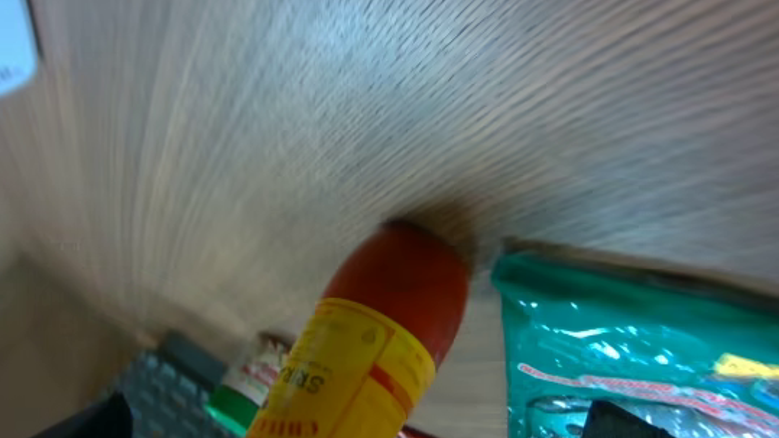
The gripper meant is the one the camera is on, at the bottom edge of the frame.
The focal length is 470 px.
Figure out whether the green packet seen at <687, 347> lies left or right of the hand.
right
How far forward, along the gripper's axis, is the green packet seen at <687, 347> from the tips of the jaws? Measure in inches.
approx. 2.5 in
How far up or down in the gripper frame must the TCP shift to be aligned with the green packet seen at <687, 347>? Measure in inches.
down: 1.1 in
